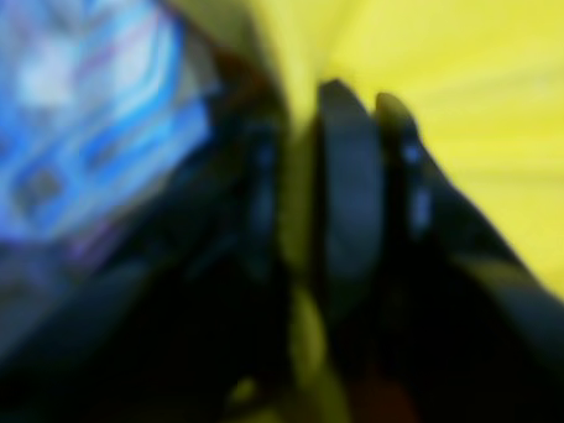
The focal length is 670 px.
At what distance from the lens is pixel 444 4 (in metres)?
0.13

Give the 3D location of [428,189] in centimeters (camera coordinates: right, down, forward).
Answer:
(2.1, -0.3, 9.3)

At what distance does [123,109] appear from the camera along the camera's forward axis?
121mm

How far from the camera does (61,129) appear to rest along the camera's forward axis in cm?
11.9

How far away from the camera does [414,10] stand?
12.6cm

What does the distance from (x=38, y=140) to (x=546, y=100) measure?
9.4 cm

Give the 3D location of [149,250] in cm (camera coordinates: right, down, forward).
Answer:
(-1.6, 0.5, 8.4)

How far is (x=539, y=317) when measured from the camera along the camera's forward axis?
0.07m

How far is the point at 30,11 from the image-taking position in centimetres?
12.1

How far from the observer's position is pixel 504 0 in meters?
0.13

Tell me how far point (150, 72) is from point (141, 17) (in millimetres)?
10

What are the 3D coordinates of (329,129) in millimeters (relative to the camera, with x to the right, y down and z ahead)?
(7, -12, 95)

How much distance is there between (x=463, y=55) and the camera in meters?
0.13

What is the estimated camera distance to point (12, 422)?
2.39 inches
